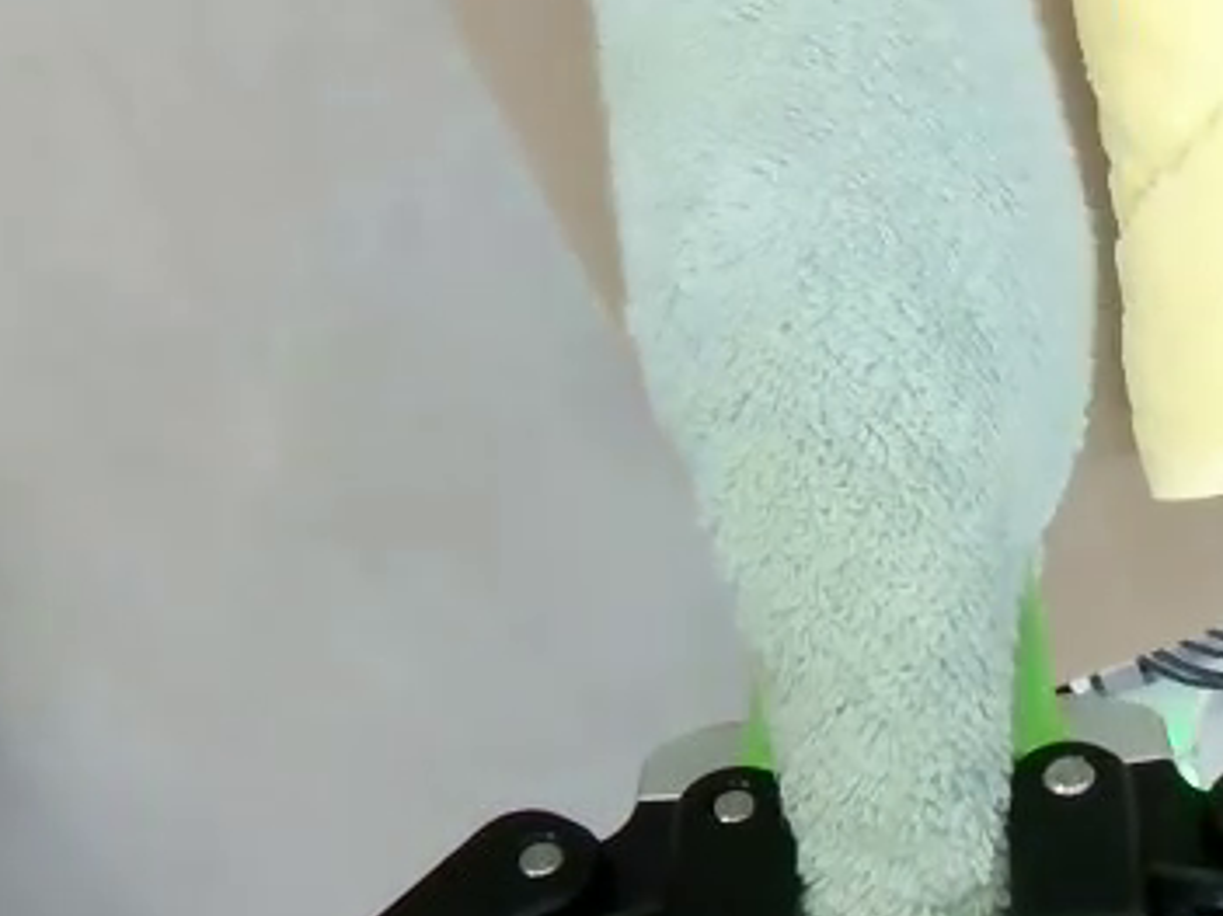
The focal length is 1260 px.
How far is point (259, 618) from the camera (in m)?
1.697
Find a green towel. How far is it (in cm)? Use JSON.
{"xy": [831, 235], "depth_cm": 13.1}
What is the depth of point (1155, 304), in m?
0.429
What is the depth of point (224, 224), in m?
1.511
